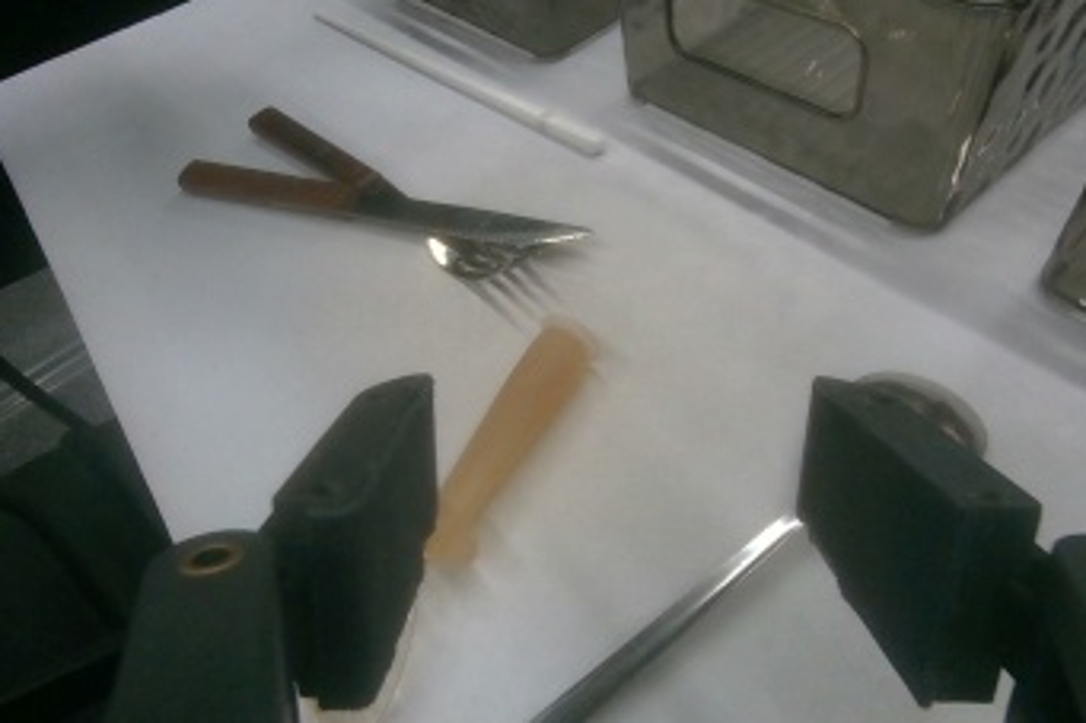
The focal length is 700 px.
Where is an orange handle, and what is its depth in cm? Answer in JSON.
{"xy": [539, 383], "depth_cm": 20.4}
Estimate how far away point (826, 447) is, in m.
0.09
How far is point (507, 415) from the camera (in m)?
0.20
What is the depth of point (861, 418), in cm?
8.7
